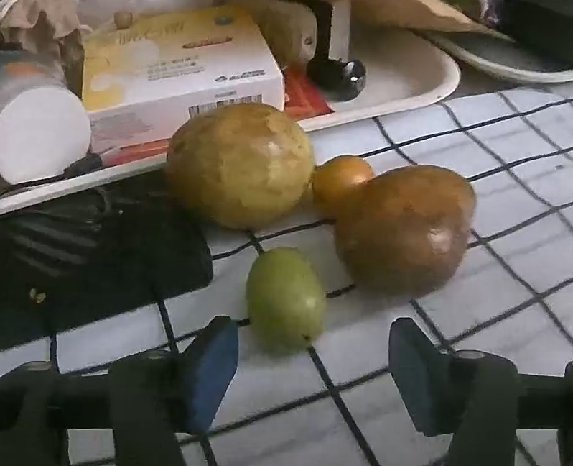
The small green fruit located at column 284, row 300 appears at a camera distance of 7.0 inches.
The cluttered white tray located at column 390, row 88 is at a depth of 12.6 inches.
Of the two, the spot at column 254, row 3 and the brown mango located at column 405, row 228, the one nearest the camera is the brown mango located at column 405, row 228.
Seen from the camera, the spot at column 159, row 68 lies at a depth of 11.1 inches.
Measured in 3D, the distance from the brown mango located at column 405, row 228 to the round yellow-green fruit located at column 240, row 163 is 2.7 inches.
The direct distance between the spot at column 159, row 68 and the small green fruit located at column 284, row 300 works out to 6.6 inches.
